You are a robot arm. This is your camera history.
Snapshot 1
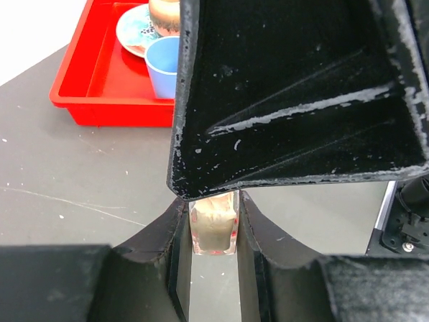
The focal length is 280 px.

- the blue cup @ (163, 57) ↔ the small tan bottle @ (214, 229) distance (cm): 39.8
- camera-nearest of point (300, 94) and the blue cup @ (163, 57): point (300, 94)
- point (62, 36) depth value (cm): 63.1
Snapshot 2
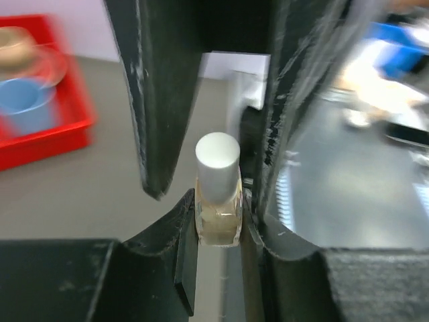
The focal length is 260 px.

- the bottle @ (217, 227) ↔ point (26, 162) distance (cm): 53.6
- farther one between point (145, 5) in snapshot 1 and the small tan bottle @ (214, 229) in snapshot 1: point (145, 5) in snapshot 1
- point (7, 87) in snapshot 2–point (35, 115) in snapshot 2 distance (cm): 7.6
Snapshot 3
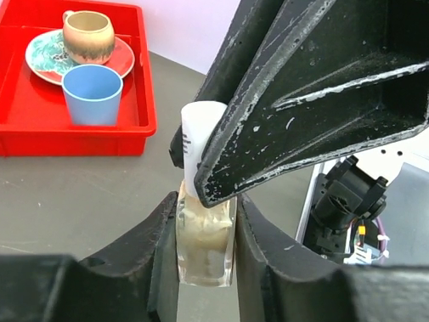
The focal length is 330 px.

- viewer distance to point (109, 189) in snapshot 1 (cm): 43.6
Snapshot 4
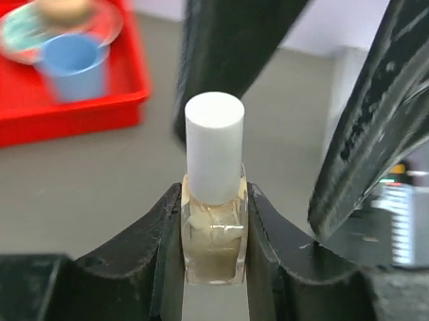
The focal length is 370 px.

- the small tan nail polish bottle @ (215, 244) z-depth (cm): 11.2
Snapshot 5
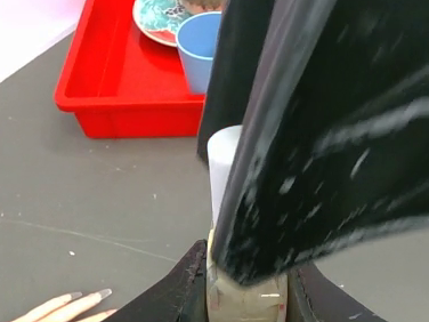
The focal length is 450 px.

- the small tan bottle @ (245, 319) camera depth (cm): 10.9
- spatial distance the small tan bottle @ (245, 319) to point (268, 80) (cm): 6.8
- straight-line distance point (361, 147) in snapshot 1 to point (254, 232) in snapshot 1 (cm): 4.2
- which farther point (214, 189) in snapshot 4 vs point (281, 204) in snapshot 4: point (281, 204) in snapshot 4
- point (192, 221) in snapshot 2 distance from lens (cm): 10.4
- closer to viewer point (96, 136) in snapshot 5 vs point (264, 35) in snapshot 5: point (264, 35) in snapshot 5
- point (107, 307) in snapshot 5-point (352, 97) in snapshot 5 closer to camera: point (352, 97) in snapshot 5
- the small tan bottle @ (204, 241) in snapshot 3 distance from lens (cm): 11.3
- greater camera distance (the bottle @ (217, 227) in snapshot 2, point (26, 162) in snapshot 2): point (26, 162) in snapshot 2
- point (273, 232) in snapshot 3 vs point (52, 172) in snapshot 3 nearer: point (273, 232) in snapshot 3
